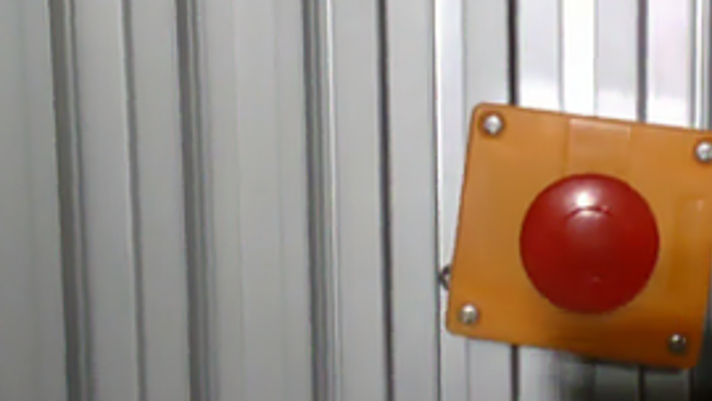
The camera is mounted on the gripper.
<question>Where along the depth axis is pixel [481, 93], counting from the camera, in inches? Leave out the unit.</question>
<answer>16.4</answer>
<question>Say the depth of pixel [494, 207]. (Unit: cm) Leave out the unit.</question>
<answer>35.7</answer>
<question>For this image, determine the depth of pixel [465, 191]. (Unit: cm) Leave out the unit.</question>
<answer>35.9</answer>
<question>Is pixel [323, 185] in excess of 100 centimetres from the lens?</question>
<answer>no</answer>
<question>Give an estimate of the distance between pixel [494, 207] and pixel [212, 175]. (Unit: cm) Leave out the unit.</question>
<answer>12.0</answer>
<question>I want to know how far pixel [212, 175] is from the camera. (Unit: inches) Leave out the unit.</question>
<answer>17.1</answer>
